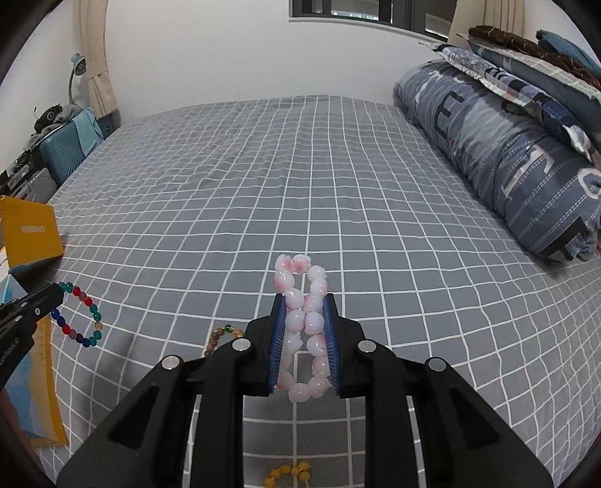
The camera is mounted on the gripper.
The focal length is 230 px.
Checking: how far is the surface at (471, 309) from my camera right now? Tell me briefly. 242 mm or so.
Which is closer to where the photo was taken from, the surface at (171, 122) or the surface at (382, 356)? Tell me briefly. That would be the surface at (382, 356).
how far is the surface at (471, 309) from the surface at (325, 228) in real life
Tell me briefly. Close to 253 mm.
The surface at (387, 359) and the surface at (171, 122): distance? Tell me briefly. It's about 1055 mm.
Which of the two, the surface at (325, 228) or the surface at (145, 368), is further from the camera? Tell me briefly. Looks like the surface at (325, 228).
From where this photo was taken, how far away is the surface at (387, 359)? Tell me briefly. About 65 mm.
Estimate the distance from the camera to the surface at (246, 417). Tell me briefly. 164 mm.
